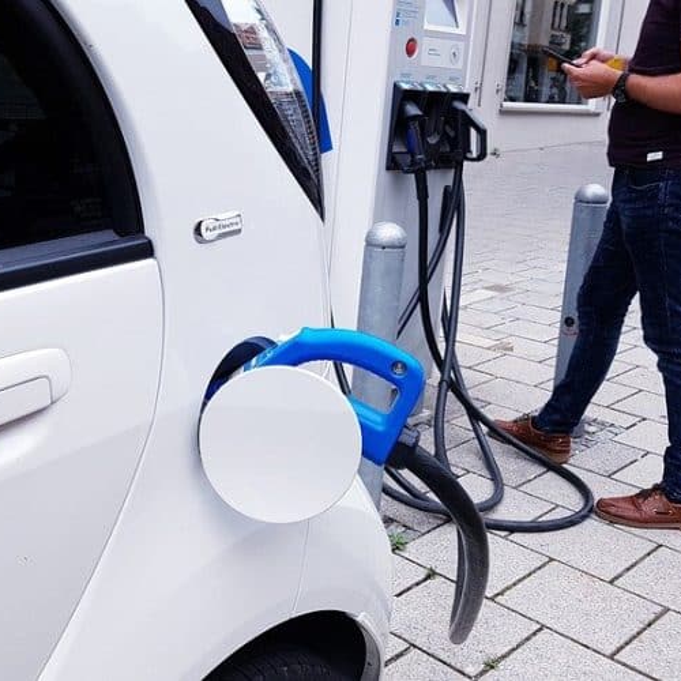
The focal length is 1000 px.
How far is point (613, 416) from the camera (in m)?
4.301
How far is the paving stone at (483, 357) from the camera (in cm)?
506.2
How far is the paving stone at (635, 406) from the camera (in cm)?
444.5
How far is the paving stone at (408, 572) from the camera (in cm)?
301.6
